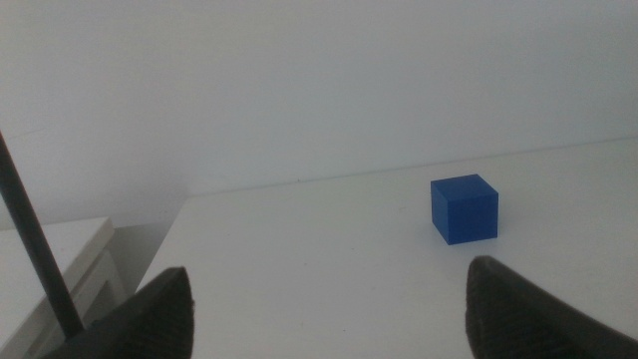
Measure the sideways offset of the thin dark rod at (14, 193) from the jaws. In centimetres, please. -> left: 24.6
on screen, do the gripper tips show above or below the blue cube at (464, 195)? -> below
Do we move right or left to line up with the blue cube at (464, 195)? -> right
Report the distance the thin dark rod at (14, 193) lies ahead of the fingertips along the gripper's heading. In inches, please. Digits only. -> 9.2
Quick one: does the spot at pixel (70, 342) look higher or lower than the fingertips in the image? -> lower
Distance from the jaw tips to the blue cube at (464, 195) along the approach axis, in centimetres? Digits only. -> 29.2
